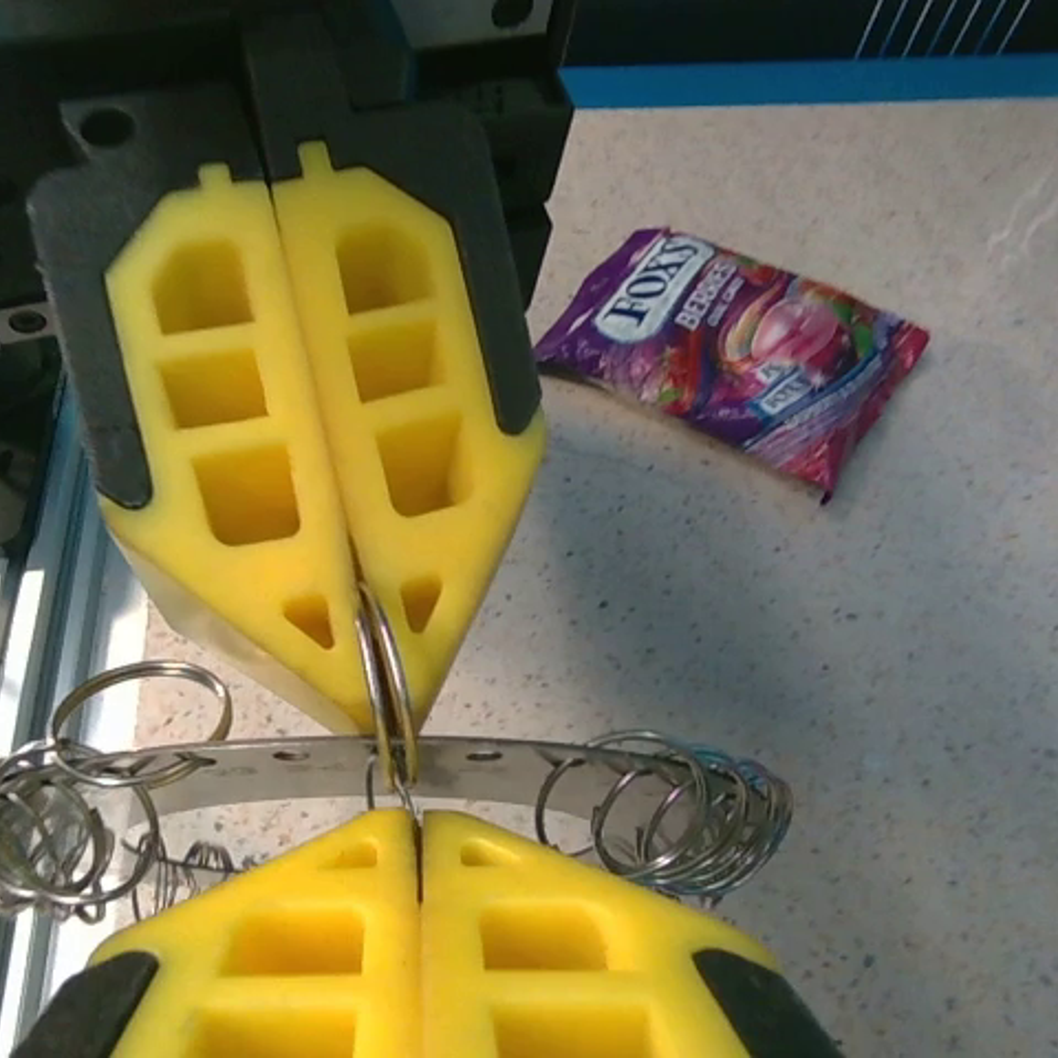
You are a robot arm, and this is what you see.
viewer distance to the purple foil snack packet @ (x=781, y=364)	39.7 cm
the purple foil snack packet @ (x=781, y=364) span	16.1 cm
